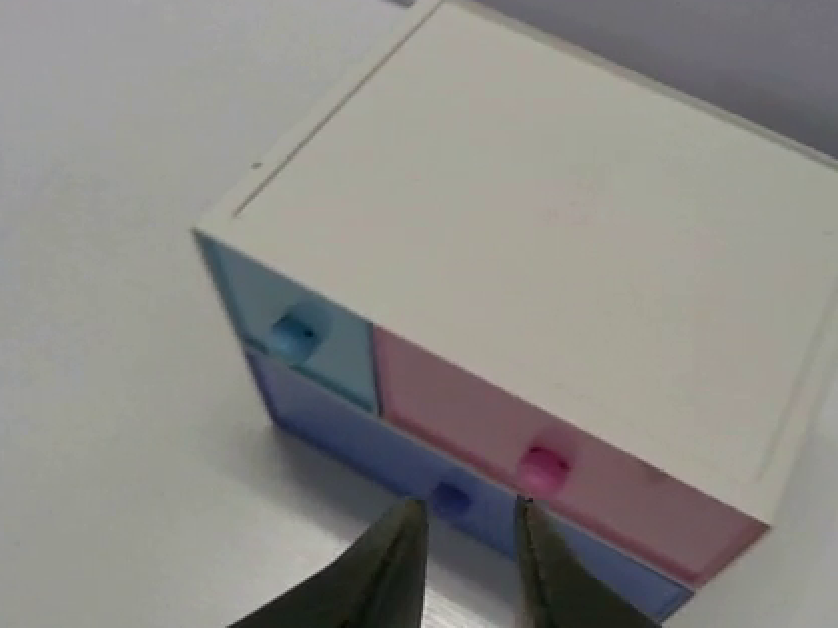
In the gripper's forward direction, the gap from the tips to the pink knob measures 0.090 meters.
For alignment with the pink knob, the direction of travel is right.
